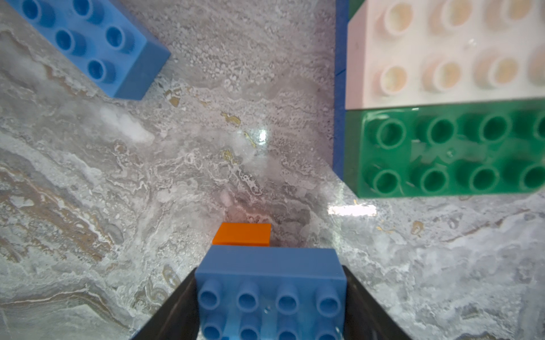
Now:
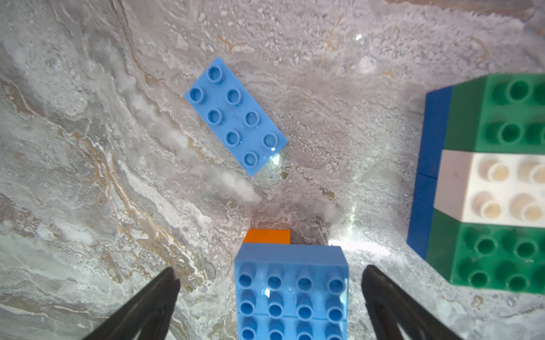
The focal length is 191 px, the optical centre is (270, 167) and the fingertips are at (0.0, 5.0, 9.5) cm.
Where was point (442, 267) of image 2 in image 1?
[352, 179]
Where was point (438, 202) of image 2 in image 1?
[347, 99]
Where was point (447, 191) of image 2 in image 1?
[352, 76]
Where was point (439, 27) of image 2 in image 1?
out of view
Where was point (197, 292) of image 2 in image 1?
[108, 260]
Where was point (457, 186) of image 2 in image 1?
[358, 62]
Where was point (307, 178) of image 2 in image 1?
[203, 101]
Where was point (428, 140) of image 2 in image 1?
[339, 23]
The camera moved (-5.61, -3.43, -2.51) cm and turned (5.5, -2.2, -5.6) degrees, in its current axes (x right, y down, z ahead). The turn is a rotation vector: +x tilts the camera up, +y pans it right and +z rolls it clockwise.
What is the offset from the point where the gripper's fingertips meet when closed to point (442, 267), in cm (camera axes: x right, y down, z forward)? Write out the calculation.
In image 1: (352, 179)
Lens distortion: small
Corrected for the turn = (352, 179) rotated by (-5.5, 2.2, 5.6) degrees = (359, 207)
Disparity in x = 359 − 442 = -83 px
Pixels from centre = 359 − 270 = 89 px
Depth = (focal length × move right − pixels from centre × move ahead) ÷ disparity = (191 × (-5.61) − 89 × (-2.51)) ÷ (-83) = (-1071.51 − (-223.39)) ÷ (-83) = -848.12 ÷ (-83) = 10.2 cm
Right of the camera ≈ 9.2 cm
Down from the camera ≈ 5.0 cm
Offset = (right, down, depth) − fingertips = (9.2, 5.0, 10.2) − (0.0, 5.0, 9.5) = (9.2, 0.0, 0.7) cm
Between the fingers? no
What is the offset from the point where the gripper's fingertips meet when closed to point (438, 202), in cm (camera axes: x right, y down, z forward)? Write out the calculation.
In image 1: (347, 99)
Lens distortion: small
Corrected for the turn = (347, 99) rotated by (-5.5, 2.2, 5.6) degrees = (359, 126)
Disparity in x = 359 − 438 = -79 px
Pixels from centre = 359 − 270 = 89 px
Depth = (focal length × move right − pixels from centre × move ahead) ÷ disparity = (191 × (-5.61) − 89 × (-2.51)) ÷ (-79) = (-1071.51 − (-223.39)) ÷ (-79) = -848.12 ÷ (-79) = 10.7 cm
Right of the camera = (x − centre x) × depth ÷ focal length = (438 − 270) × 10.7 ÷ 191 = 9.4 cm
Down from the camera = (y − centre y) × depth ÷ focal length = (202 − 167) × 10.7 ÷ 191 = 2.0 cm
Offset = (right, down, depth) − fingertips = (9.4, 2.0, 10.7) − (0.0, 5.0, 9.5) = (9.4, -3.0, 1.2) cm
Between the fingers? no
